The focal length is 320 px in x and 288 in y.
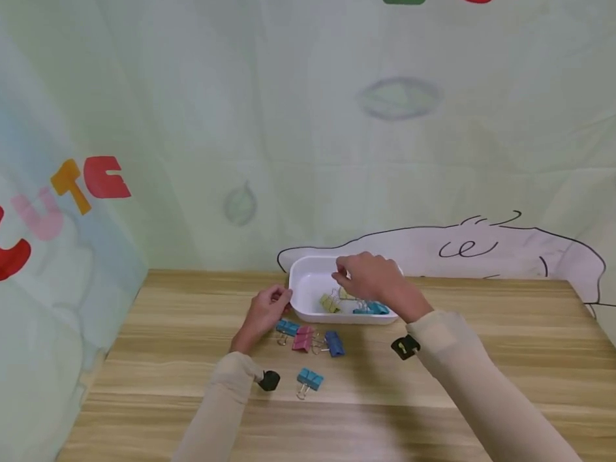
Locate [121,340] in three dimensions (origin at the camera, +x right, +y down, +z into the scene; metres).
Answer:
(-0.375, 0.245, 0.624)

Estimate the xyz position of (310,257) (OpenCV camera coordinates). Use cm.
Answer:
(0.5, 6.5, 71.3)

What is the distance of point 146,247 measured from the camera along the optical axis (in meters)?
0.681

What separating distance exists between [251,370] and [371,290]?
232 mm

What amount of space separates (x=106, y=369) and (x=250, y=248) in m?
0.373

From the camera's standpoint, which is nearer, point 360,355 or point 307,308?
point 360,355

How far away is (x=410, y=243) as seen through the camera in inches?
27.70

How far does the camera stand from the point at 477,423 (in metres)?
0.377

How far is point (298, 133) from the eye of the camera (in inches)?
19.49

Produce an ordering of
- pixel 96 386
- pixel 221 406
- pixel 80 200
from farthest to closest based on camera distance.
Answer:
pixel 96 386, pixel 80 200, pixel 221 406

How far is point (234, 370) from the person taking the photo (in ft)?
1.554

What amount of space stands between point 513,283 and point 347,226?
42.9 cm

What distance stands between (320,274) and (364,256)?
0.685 feet

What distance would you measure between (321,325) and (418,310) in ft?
0.884

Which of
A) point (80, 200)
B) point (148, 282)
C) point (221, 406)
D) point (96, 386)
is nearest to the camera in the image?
point (221, 406)

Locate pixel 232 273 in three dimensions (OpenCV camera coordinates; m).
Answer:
(-0.179, 0.112, 0.746)

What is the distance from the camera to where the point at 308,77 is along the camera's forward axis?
430 millimetres

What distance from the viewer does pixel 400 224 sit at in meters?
0.653

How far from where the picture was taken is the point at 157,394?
57.4cm

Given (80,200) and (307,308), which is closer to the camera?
(80,200)

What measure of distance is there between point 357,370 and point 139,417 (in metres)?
0.388

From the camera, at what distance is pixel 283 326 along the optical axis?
64.8 centimetres
